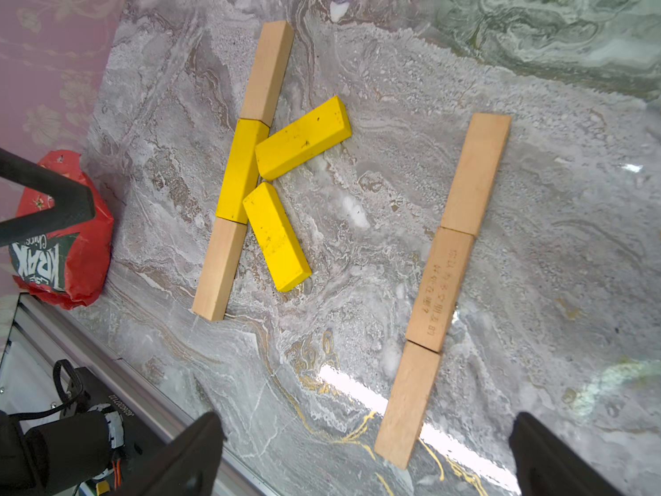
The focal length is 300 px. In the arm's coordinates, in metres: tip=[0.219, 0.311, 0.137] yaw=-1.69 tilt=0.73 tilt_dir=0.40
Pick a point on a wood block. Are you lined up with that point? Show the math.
Wood block: at (488, 131)
Spot straight below the gripper: (432, 370)
Error right in the image ≈ 0.041 m
Error up in the image ≈ 0.144 m
Image right, in the arm's axes = (cos(yaw), sin(yaw)) = (cos(-1.69), sin(-1.69)) = (-0.119, -0.993)
Image up, in the arm's axes = (-sin(yaw), cos(yaw)) = (0.993, -0.119)
Move = error right × image right + error up × image up = 0.041 × (-0.119, -0.993) + 0.144 × (0.993, -0.119) = (0.138, -0.058) m
Goal = tip + move = (0.219, 0.311) + (0.138, -0.058) = (0.357, 0.253) m
Distance to move = √(0.138² + (-0.058)²) = 0.150 m
Lined up (within 0.02 m)? 0.150 ≥ 0.02, so no
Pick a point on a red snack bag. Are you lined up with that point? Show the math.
Red snack bag: at (59, 261)
Spot straight below the gripper: (432, 370)
Error right in the image ≈ -0.413 m
Error up in the image ≈ 0.083 m
Image right, in the arm's axes = (cos(yaw), sin(yaw)) = (cos(-1.69), sin(-1.69)) = (-0.119, -0.993)
Image up, in the arm's axes = (-sin(yaw), cos(yaw)) = (0.993, -0.119)
Move = error right × image right + error up × image up = -0.413 × (-0.119, -0.993) + 0.083 × (0.993, -0.119) = (0.132, 0.400) m
Goal = tip + move = (0.219, 0.311) + (0.132, 0.400) = (0.351, 0.711) m
Distance to move = √(0.132² + 0.400²) = 0.421 m
Lined up (within 0.02 m)? 0.421 ≥ 0.02, so no
